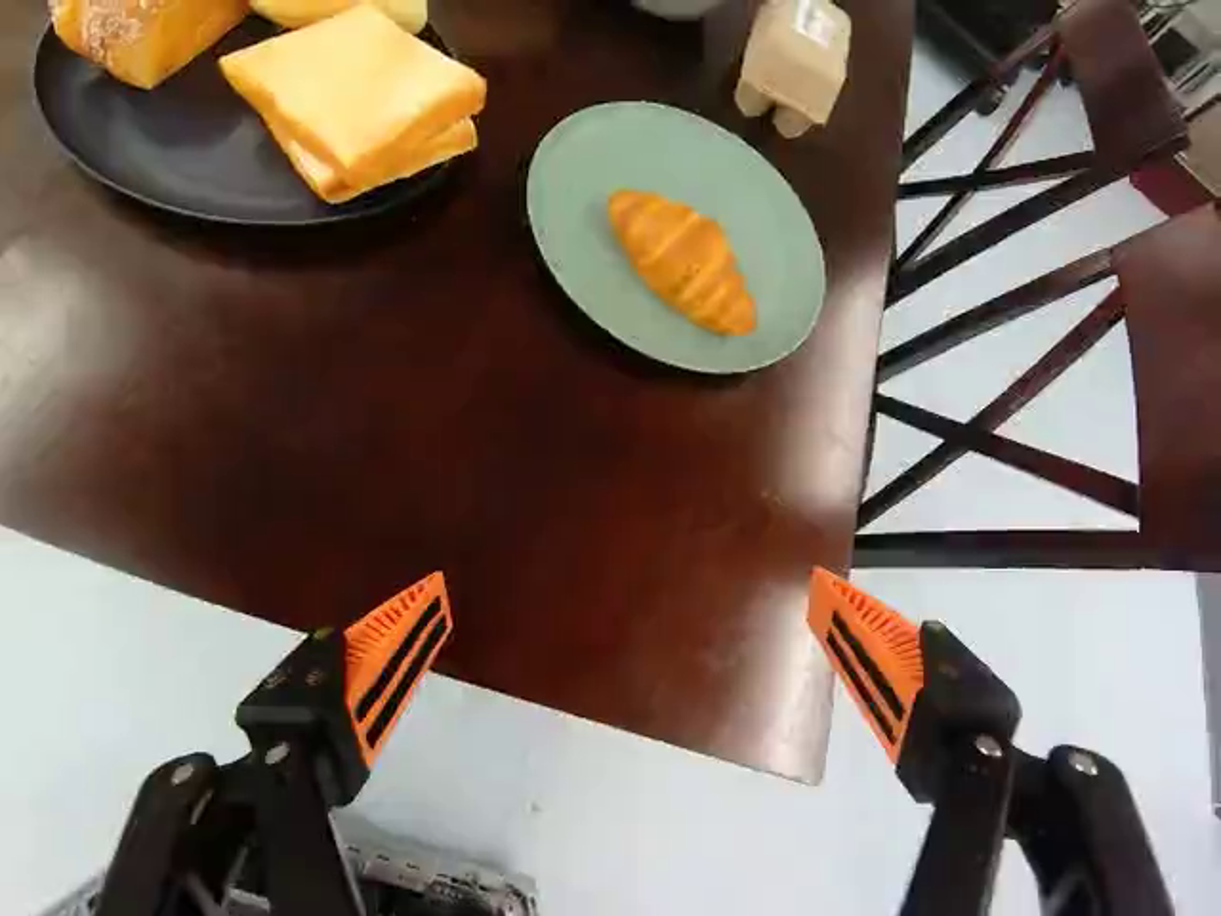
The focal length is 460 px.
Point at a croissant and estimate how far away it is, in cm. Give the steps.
Location: (683, 262)
Edge pixels: (642, 191), (728, 335)
Size in pixels = √((728 − 642)² + (335 − 191)²) = 168 px
Actual size ≈ 12.2 cm
Distance from the camera = focal length × actual size / size in pixels = 460 × 12.2 / 168 = 33.4 cm
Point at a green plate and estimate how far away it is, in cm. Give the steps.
Location: (569, 201)
Edge pixels: (547, 134), (803, 339)
Size in pixels = √((803 − 547)² + (339 − 134)²) = 328 px
Actual size ≈ 25.2 cm
Distance from the camera = focal length × actual size / size in pixels = 460 × 25.2 / 328 = 35.3 cm
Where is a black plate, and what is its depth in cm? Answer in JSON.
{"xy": [182, 184], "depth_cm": 26.2}
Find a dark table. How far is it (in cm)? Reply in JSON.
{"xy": [554, 497], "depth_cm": 28.6}
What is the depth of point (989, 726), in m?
0.105
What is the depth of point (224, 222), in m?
0.254
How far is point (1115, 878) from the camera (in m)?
0.076
